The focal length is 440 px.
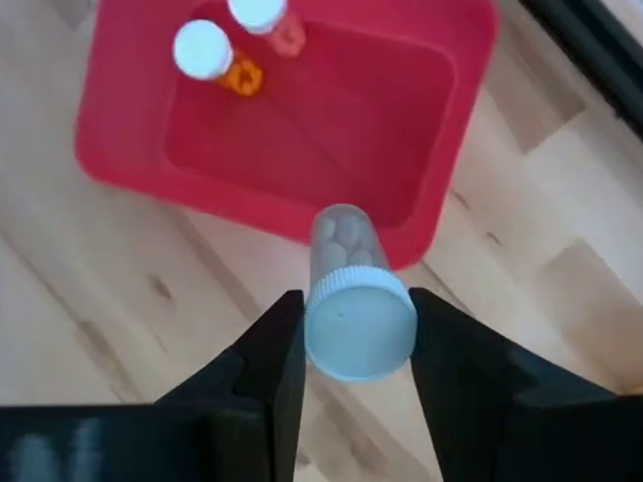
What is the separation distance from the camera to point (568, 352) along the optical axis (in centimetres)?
24.9

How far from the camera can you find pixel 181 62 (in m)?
0.206

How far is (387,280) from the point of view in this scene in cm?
9.5

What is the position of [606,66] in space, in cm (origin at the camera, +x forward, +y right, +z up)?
(21.5, 14.2, 8.7)

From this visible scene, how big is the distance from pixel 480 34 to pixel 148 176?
0.178 m

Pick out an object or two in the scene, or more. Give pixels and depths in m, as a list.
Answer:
- white cap (355, 319): 0.095 m
- red bin (300, 122): 0.263 m

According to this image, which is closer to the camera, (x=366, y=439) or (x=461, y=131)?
(x=461, y=131)

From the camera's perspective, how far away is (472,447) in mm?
71

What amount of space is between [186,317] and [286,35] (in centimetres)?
18.9

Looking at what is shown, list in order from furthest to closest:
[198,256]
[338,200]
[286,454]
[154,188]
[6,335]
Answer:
[6,335], [198,256], [338,200], [154,188], [286,454]

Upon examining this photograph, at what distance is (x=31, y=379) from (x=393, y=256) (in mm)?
296

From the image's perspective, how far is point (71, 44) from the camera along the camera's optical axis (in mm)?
288

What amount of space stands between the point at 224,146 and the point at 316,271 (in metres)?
0.188

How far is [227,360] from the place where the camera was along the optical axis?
0.071 m

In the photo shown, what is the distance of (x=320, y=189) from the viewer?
0.873 feet

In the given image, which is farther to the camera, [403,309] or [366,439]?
[366,439]

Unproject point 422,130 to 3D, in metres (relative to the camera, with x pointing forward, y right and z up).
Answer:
(0.249, 0.058, 0.063)

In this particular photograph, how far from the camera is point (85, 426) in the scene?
0.035m
